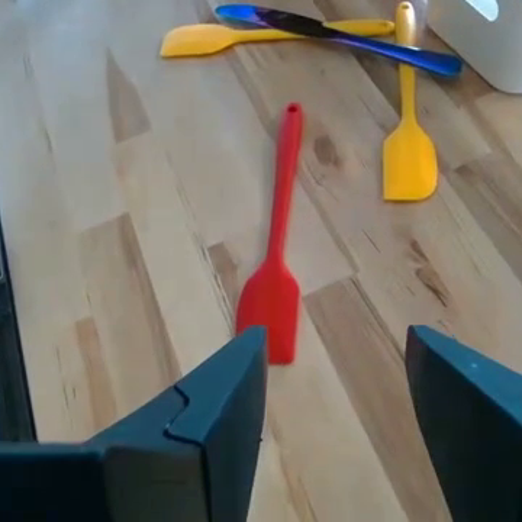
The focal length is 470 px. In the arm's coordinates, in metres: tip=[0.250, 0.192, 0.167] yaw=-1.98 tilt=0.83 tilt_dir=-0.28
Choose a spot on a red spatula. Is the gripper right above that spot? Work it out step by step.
Red spatula: at (277, 247)
Spot straight below the gripper: (362, 432)
Error right in the image ≈ -0.050 m
Error up in the image ≈ 0.120 m
Image right, in the arm's axes = (cos(yaw), sin(yaw)) = (cos(-1.98), sin(-1.98)) = (-0.398, -0.917)
Image up, in the arm's axes = (-sin(yaw), cos(yaw)) = (0.917, -0.398)
Move = error right × image right + error up × image up = -0.050 × (-0.398, -0.917) + 0.120 × (0.917, -0.398) = (0.130, -0.002) m
Goal = tip + move = (0.250, 0.192) + (0.130, -0.002) = (0.380, 0.190) m
Length of the move = √(0.130² + (-0.002)²) = 0.130 m
Lined up (within 0.02 m)? 0.130 ≥ 0.02, so no
